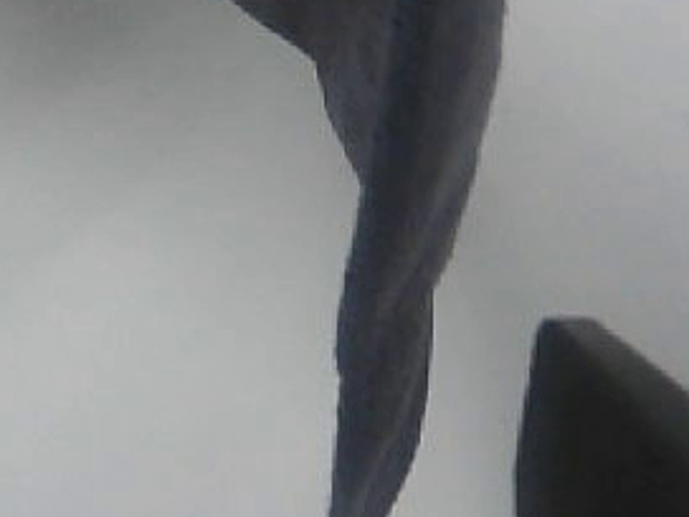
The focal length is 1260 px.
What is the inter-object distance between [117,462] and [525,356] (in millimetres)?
136

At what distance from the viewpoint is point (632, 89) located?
499 millimetres

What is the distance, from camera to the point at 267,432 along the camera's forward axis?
1.349 feet

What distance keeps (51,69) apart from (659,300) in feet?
0.797

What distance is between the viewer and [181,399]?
415 mm

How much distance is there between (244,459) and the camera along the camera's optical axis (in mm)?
406

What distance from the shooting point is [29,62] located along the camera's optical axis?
1.629 ft

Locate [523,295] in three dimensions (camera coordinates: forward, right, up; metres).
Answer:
(0.445, 0.060, -0.012)

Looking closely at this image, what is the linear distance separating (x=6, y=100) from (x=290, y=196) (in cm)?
12.2

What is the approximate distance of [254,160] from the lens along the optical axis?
46.8cm

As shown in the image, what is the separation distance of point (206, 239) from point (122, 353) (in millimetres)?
52

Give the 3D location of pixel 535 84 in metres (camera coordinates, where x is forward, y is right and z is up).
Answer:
(0.499, 0.074, 0.068)

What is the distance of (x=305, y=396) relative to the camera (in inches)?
16.50

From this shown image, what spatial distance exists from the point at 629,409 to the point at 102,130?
39.6 centimetres

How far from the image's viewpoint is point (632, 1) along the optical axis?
52.6 cm

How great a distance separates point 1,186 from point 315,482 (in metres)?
0.161

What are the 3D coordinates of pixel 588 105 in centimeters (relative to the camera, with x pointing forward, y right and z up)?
(49.4, 9.3, 5.9)

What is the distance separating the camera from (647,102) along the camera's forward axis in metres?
0.496
